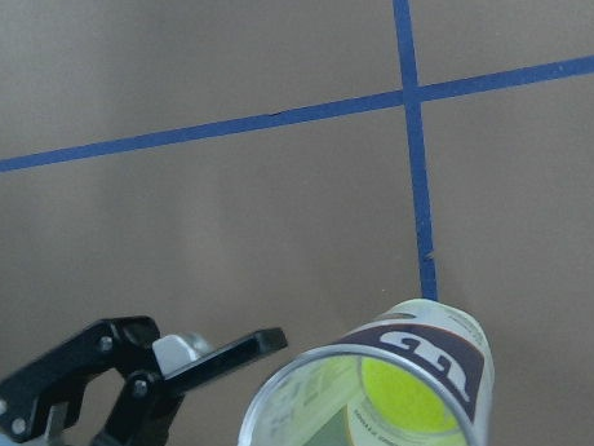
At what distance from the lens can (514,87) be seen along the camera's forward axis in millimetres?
369

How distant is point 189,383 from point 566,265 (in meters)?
0.25

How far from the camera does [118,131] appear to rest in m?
0.46

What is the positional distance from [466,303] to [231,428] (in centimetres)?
18.7

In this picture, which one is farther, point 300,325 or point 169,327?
point 169,327

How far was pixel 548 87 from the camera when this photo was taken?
0.36 meters

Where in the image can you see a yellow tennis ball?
(403, 402)

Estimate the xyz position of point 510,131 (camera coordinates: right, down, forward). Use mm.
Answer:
(131, -56, 369)

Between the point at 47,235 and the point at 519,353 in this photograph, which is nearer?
the point at 519,353

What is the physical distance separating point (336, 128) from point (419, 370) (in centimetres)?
23.7

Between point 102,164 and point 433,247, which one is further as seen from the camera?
point 102,164

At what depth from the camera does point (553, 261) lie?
0.36 metres

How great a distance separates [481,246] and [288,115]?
155 mm

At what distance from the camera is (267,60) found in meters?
0.42

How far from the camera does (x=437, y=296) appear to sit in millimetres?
381

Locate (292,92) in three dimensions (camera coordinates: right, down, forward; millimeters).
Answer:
(-3, -91, 414)

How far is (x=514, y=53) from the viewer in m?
0.37

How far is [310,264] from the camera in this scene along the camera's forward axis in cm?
40.7
